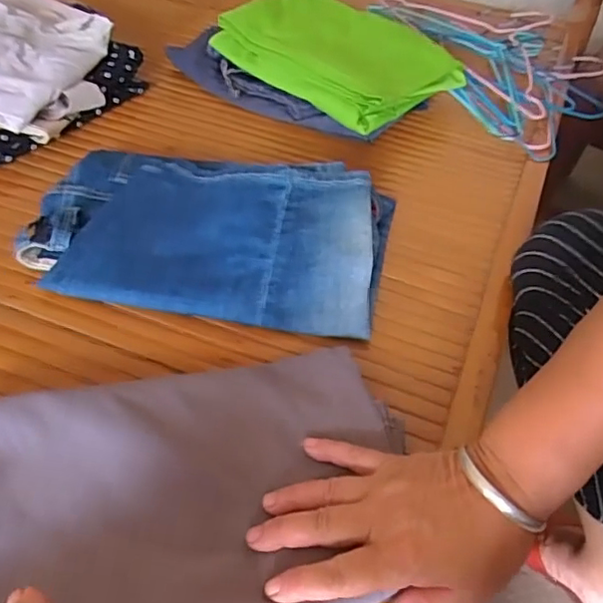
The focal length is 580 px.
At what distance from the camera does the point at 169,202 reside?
1.808 feet

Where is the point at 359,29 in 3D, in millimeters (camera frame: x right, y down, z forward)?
(79, -359, 757)

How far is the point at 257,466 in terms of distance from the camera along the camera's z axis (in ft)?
1.222

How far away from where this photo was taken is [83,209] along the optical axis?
547 mm

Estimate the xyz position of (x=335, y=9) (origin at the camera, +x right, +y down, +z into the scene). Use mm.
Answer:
(49, -398, 784)

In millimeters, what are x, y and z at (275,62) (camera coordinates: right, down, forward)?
(-29, -290, 702)

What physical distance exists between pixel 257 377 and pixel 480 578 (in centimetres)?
19.7

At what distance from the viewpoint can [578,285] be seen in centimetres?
44.1

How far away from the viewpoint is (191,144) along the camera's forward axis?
682 millimetres

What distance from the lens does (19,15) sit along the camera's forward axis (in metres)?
0.676

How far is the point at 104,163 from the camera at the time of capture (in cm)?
59.3

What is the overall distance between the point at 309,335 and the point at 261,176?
0.174 m

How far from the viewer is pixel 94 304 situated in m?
0.492

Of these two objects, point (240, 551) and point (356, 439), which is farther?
point (356, 439)

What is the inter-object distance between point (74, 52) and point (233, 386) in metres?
0.484

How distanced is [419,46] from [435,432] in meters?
0.552

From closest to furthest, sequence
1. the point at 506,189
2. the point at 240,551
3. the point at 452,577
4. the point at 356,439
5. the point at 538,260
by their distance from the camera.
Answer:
the point at 452,577, the point at 240,551, the point at 356,439, the point at 538,260, the point at 506,189

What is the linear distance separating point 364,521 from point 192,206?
13.34 inches

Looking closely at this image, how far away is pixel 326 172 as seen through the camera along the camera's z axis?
1.828ft

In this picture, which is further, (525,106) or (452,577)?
(525,106)

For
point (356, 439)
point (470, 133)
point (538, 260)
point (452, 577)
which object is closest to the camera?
point (452, 577)

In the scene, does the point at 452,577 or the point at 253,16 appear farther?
the point at 253,16

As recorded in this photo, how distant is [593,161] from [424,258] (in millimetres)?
867
